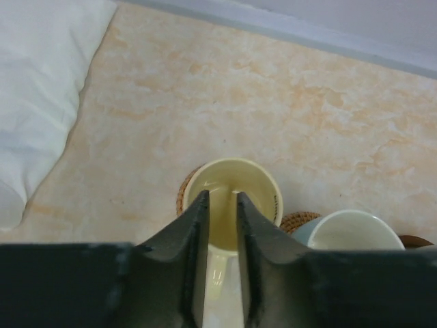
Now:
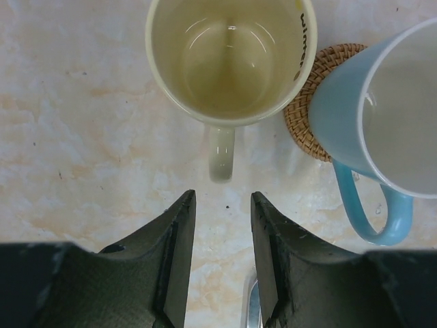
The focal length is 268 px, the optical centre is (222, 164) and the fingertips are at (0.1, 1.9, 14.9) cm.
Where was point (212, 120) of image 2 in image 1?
[214, 247]
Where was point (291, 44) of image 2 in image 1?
[270, 209]
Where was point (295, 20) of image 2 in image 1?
[272, 197]
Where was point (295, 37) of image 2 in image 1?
[270, 205]
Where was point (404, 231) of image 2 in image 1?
out of view
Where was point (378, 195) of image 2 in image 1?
out of view
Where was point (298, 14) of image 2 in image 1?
[272, 195]
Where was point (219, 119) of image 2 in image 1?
[218, 248]
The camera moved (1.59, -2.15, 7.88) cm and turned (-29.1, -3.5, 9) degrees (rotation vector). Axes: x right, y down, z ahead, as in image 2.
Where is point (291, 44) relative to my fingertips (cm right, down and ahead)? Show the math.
Same point in image 1: (270, 209)
Lens distortion: small, but there's too little parallax to triangulate reliably
Estimated depth ≈ 15.3 cm
Right of the camera = (x − centre x) × depth / focal length = (291 − 222) × 15.3 / 268 = 3.9 cm
Down from the camera = (y − centre y) × depth / focal length = (44 − 164) × 15.3 / 268 = -6.9 cm
Offset = (right, down, depth) − fingertips = (3.9, -6.9, 15.3) − (0.1, 1.9, 14.9) = (3.8, -8.8, 0.4) cm
If I closed now, would that point be between the fingertips? no
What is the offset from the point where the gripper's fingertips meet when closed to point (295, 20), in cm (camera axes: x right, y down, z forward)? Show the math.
Same point in image 1: (272, 197)
Lens distortion: small, but there's too little parallax to triangulate reliably
Estimated depth ≈ 13.6 cm
Right of the camera = (x − centre x) × depth / focal length = (295 − 222) × 13.6 / 268 = 3.7 cm
Down from the camera = (y − centre y) × depth / focal length = (20 − 164) × 13.6 / 268 = -7.3 cm
Offset = (right, down, depth) − fingertips = (3.7, -7.3, 13.6) − (0.1, 1.9, 14.9) = (3.6, -9.2, -1.3) cm
If I closed now, would that point be between the fingertips? no
